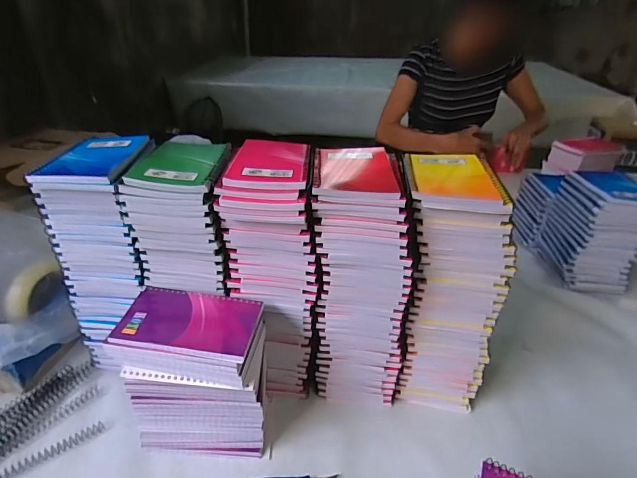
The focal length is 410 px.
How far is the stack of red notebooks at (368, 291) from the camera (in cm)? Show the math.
Opposite edges: (360, 148), (365, 401)
Physical span ≈ 30.3 cm
Apparent span = √((365 - 360)² + (401 - 148)²) = 253 px
Depth = focal length · physical span / apparent span = 410 · 30.3 / 253 = 49.1 cm
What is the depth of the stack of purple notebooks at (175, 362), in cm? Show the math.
Opposite edges: (184, 290), (184, 451)
Physical span ≈ 17.5 cm
Apparent span = 451 - 290 = 161 px
Depth = focal length · physical span / apparent span = 410 · 17.5 / 161 = 44.6 cm
